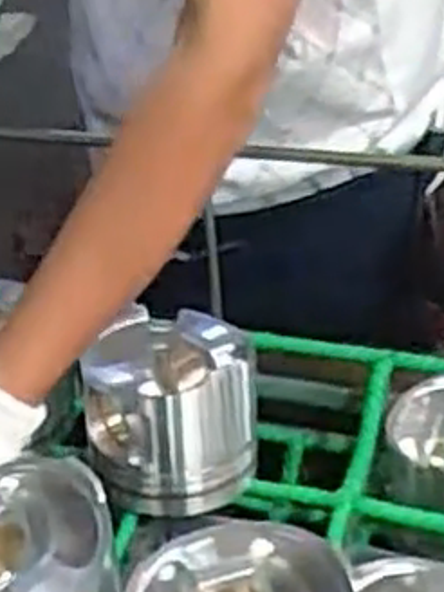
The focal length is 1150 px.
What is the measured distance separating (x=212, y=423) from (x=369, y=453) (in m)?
0.12

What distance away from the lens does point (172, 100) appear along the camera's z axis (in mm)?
671

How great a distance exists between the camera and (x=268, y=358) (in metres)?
0.92

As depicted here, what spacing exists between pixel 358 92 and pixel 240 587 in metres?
0.38

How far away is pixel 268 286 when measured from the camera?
934 millimetres

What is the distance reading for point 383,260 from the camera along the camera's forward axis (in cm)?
90.9

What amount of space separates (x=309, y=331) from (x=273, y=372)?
4.4cm

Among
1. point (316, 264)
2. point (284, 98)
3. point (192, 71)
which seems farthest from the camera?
point (316, 264)

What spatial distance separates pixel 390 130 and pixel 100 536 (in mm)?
400

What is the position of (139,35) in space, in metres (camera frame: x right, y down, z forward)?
(-0.060, -0.194, 0.843)

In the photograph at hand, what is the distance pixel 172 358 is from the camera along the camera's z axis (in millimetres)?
789

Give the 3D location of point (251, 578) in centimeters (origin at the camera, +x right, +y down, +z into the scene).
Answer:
(1.4, 14.3, 61.2)

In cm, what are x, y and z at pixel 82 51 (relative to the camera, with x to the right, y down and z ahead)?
(-11.5, -20.3, 94.0)

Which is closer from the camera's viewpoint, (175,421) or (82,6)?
(175,421)

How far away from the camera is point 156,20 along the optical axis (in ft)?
2.71

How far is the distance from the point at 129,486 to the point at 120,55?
1.101 ft

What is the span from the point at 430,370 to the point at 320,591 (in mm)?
267

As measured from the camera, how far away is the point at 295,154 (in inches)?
31.94

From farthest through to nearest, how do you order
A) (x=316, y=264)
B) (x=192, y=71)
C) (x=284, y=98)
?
(x=316, y=264), (x=284, y=98), (x=192, y=71)

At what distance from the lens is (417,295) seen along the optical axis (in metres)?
0.91

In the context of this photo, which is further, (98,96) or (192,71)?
(98,96)

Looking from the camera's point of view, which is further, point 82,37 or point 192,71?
point 82,37

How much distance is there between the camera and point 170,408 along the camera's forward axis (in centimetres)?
71.6
